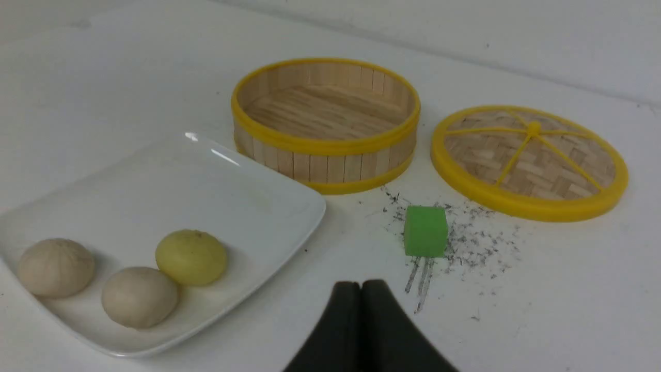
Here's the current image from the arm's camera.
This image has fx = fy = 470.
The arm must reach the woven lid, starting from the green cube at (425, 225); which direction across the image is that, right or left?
right
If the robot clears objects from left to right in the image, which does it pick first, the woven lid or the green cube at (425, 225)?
the green cube
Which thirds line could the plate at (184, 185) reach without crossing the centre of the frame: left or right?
left
